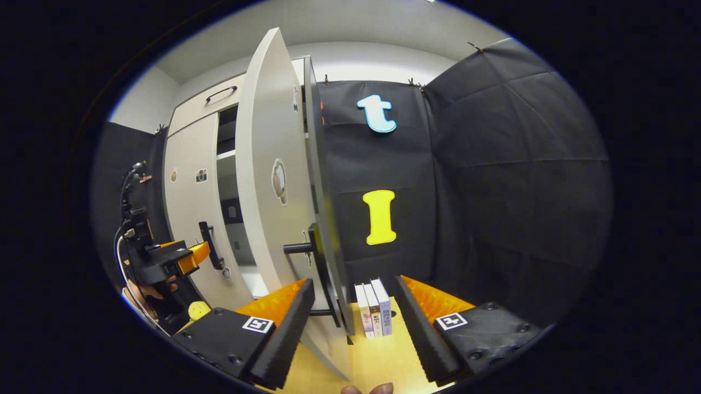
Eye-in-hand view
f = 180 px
Input: Can you see whether point (x=417, y=120) or point (x=463, y=195) is farther from the camera? Answer in a sentence.
Output: It would be point (x=417, y=120).
Input: Depth reading at point (x=461, y=115)? [centimeters] A rough figure will do. Answer in a sentence.
Output: I'd estimate 58 cm.
Input: Tell me the distance from the viewpoint to point (x=224, y=195). [centimeters] A rough figure will do. Tell me briefly.
Output: Estimated at 57 cm.
Input: What depth would a depth sensor at the camera report for point (x=382, y=256)? [centimeters] A rough figure will do. Tell me briefly.
Output: About 74 cm from the camera.
